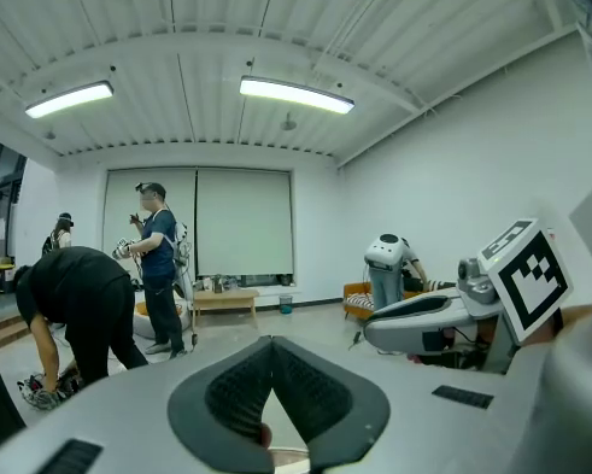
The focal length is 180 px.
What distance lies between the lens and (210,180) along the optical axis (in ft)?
10.040

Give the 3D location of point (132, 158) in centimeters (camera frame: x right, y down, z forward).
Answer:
(-283.4, -147.1, 230.5)

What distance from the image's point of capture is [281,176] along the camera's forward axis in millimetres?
3576

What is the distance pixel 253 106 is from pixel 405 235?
9.238 feet

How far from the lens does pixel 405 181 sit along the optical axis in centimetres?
248.8

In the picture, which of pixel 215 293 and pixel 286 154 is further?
pixel 286 154

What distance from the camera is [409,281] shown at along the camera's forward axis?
7.547 feet

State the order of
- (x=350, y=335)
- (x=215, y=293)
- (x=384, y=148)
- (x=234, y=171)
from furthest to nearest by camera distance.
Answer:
1. (x=234, y=171)
2. (x=384, y=148)
3. (x=215, y=293)
4. (x=350, y=335)

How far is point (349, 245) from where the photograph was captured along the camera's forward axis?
3659 mm

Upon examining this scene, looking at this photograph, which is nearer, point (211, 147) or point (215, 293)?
point (215, 293)

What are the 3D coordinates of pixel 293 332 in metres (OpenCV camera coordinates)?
(-0.006, 1.246, 2.190)

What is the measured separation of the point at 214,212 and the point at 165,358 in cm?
244.7

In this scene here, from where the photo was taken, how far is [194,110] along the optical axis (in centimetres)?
199.3

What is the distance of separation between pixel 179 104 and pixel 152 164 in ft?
4.309

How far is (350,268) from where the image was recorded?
11.806 ft

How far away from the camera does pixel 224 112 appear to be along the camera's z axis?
2187mm

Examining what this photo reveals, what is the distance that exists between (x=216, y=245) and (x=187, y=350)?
74.86 inches

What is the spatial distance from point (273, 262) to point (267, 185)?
151.4 cm

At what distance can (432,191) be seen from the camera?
2.127m

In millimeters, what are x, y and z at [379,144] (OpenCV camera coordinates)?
(1447, -1583, 2867)

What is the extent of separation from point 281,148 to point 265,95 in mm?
1865

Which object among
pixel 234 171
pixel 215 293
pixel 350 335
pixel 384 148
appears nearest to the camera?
pixel 350 335

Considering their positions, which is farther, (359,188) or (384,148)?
(359,188)
